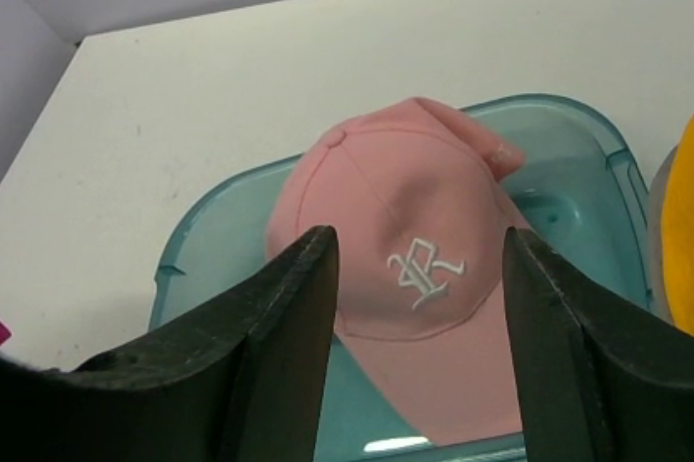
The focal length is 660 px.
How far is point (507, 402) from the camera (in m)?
0.40
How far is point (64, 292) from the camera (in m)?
0.65
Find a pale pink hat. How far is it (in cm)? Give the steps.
Location: (402, 179)
Opposite edges: (391, 402), (401, 104)
Size in pixels = sqrt((401 - 391)^2 + (402 - 104)^2) = 298 px
Real size ≈ 20.5 cm
Depth = focal length * real size / size in pixels = 660 * 20.5 / 298 = 45.4 cm
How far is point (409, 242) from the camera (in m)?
0.41
